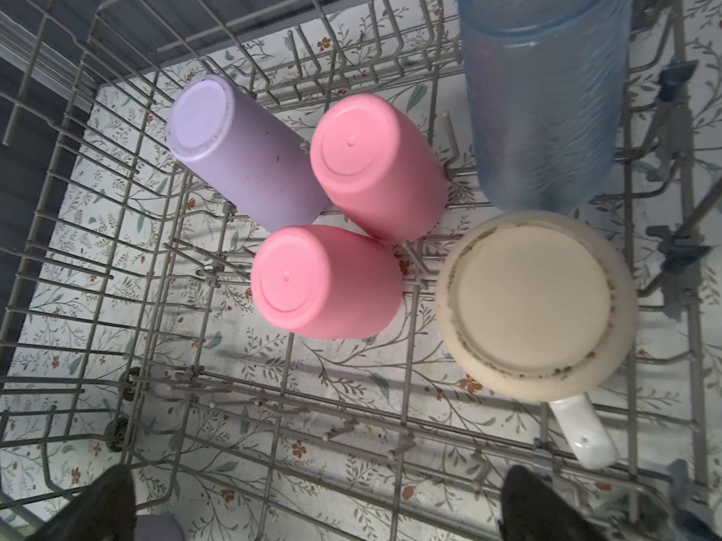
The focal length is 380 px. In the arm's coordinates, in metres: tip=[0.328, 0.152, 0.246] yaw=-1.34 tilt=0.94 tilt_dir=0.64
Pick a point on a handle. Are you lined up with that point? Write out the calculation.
Handle: pixel (580, 423)
Spot straight below the gripper: (455, 445)
Gap right in the picture ~ 0.069 m
Gap up in the picture ~ 0.014 m
Picture right, in the arm's axes = (cos(yaw), sin(yaw)) = (cos(-1.34), sin(-1.34)) = (0.229, -0.973)
Picture up, in the arm's axes = (-sin(yaw), cos(yaw)) = (0.973, 0.229)
Move = gap right * picture right + gap up * picture up = 0.069 * (0.229, -0.973) + 0.014 * (0.973, 0.229) = (0.029, -0.064) m
New position = tip + move = (0.328, 0.152) + (0.029, -0.064) = (0.357, 0.088) m
Distance to move = sqrt(0.029**2 + (-0.064)**2) = 0.070 m
Lined up (within 0.02 m)? 0.070 >= 0.02, so no
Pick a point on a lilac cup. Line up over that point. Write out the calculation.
Lilac cup: pixel (230, 140)
Spot straight below the gripper: (455, 445)
Gap right in the picture ~ -0.099 m
Gap up in the picture ~ 0.178 m
Picture right, in the arm's axes = (cos(yaw), sin(yaw)) = (cos(-1.34), sin(-1.34)) = (0.229, -0.973)
Picture up, in the arm's axes = (-sin(yaw), cos(yaw)) = (0.973, 0.229)
Move = gap right * picture right + gap up * picture up = -0.099 * (0.229, -0.973) + 0.178 * (0.973, 0.229) = (0.151, 0.137) m
New position = tip + move = (0.328, 0.152) + (0.151, 0.137) = (0.479, 0.289) m
Distance to move = sqrt(0.151**2 + 0.137**2) = 0.204 m
Lined up before the move (within 0.02 m)? 0.204 >= 0.02, so no
